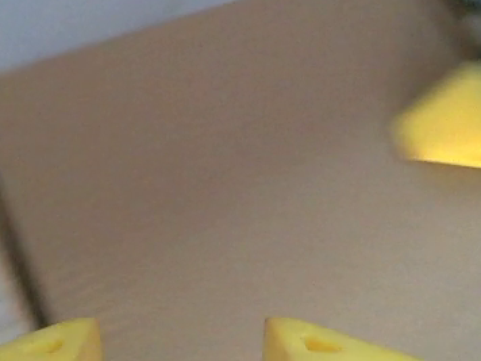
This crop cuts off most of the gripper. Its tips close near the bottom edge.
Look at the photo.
[request] In gripper-forward terms, how far away is the cardboard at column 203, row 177 from the tips? Use cm. Answer in JSON.
[reply] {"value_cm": 8.7}
[request] What's the horizontal offset of the cardboard from the tool tip in this view? Use cm. Answer in JSON. Count right as positive.
[reply] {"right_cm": 0.8}
